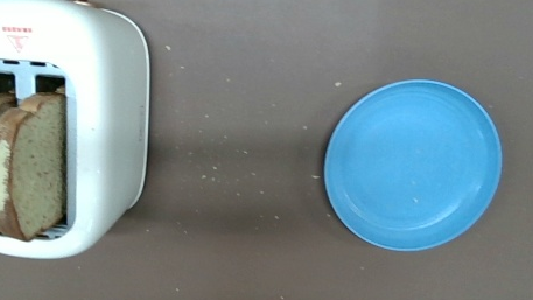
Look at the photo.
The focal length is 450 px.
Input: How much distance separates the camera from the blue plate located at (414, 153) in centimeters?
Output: 52.3 centimeters
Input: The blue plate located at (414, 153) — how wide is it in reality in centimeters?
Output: 19.8 centimeters
